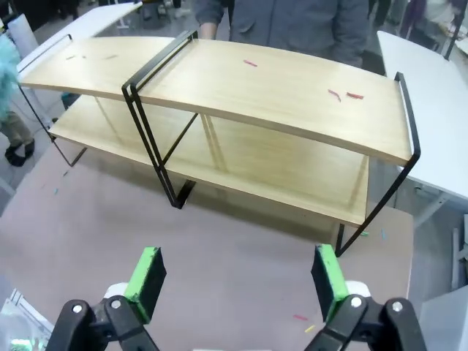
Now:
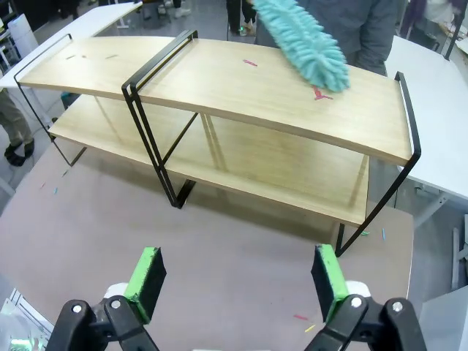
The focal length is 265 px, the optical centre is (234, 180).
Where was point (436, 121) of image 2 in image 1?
[436, 121]
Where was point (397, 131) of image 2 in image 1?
[396, 131]
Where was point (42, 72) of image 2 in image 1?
[42, 72]
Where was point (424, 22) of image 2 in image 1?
[424, 22]
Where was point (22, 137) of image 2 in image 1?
[21, 138]
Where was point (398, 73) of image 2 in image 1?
[398, 73]
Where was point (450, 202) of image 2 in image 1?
[450, 203]
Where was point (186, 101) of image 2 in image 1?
[186, 101]
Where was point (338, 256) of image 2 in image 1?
[338, 256]
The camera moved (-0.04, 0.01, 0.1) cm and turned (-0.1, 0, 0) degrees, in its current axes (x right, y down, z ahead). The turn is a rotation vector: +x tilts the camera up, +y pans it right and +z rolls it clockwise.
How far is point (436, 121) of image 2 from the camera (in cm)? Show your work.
Match in image 1: (436, 121)
Lens distortion: too large to triangulate
Estimated depth ≈ 78.3 cm
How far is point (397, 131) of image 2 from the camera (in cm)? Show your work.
Match in image 1: (396, 131)
Lens distortion: too large to triangulate
Estimated depth ≈ 31.0 cm
